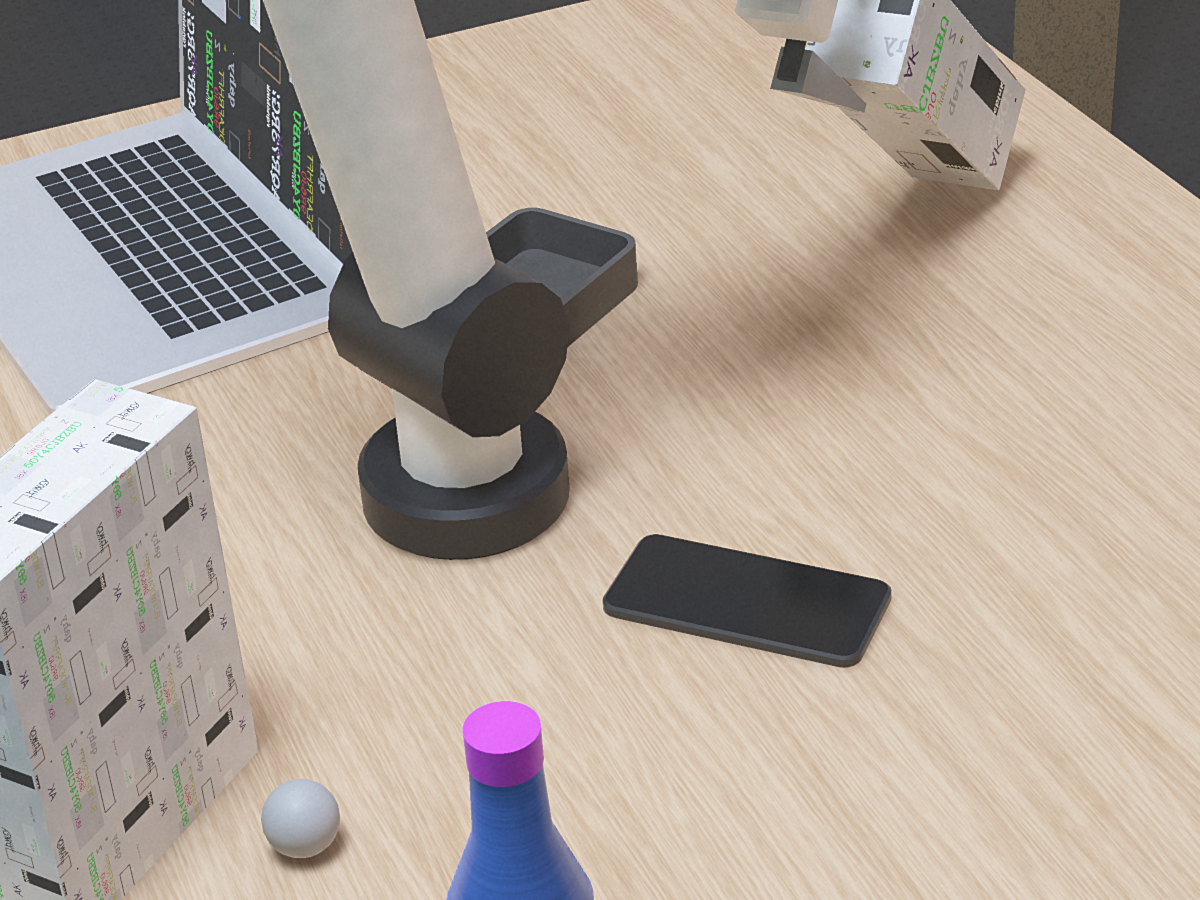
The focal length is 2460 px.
**Please estimate how far the ball seen at (300, 818) lies from the laptop seen at (174, 228). No need to be exact.**
Approx. 0.6 m.

**Does the laptop seen at (174, 228) appear deeper in the image than the phone seen at (749, 600)? (yes/no)**
Yes.

**In the actual world, the phone seen at (749, 600) is how far from the box seen at (926, 88)? No need to be exact.**
Approx. 0.4 m.

